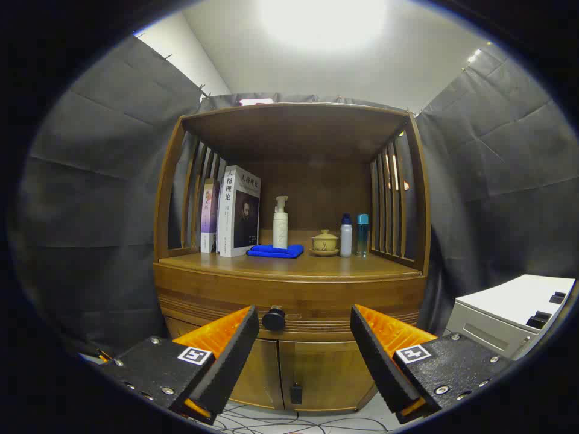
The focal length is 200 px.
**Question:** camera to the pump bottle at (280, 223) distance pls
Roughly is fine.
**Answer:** 576mm

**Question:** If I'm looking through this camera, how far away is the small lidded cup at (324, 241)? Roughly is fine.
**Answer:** 534mm

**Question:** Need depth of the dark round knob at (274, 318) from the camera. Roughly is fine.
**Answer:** 251mm

